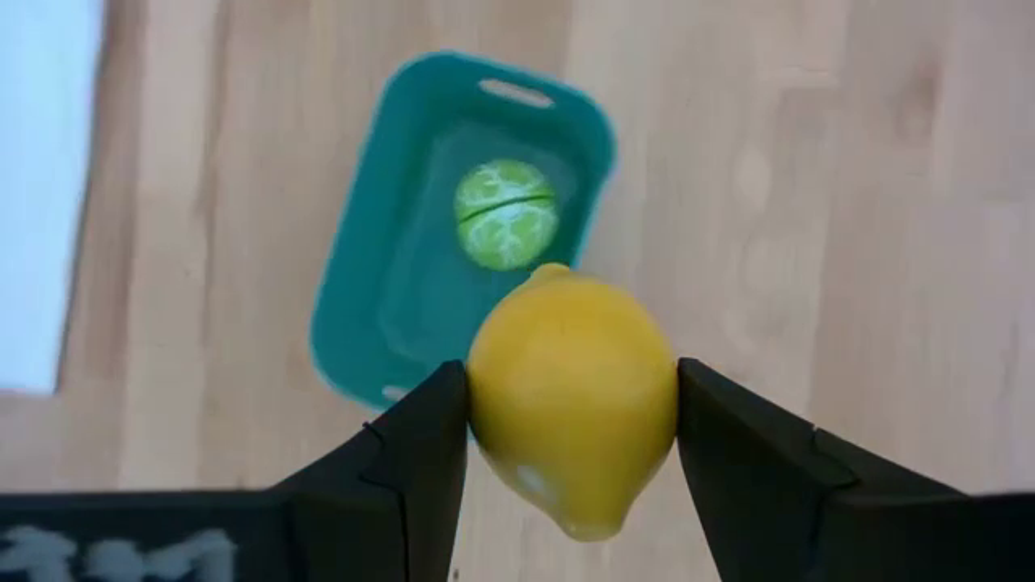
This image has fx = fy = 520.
> Regarding the picture, is the lemon down or up from the fruit seen at 503,212?
down
> For grasp planning: is the width of the lemon more than 2 cm?
yes
> From where the camera sits, is the lemon farther or closer than the fruit seen at 503,212?
closer
